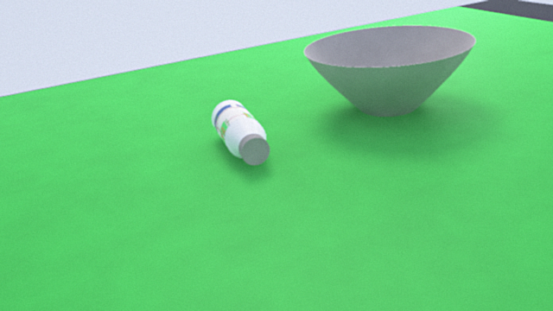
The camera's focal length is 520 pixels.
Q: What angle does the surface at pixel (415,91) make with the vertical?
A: approx. 40 degrees
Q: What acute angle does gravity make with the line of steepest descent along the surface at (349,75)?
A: approx. 32 degrees
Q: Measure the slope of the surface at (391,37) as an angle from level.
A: approx. 57 degrees
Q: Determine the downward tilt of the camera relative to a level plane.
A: approx. 25 degrees
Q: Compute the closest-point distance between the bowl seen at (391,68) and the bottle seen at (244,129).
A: approx. 9.4 cm
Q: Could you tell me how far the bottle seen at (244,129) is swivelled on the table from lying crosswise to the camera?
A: approx. 72 degrees
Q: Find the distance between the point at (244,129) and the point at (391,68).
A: approx. 16.5 cm
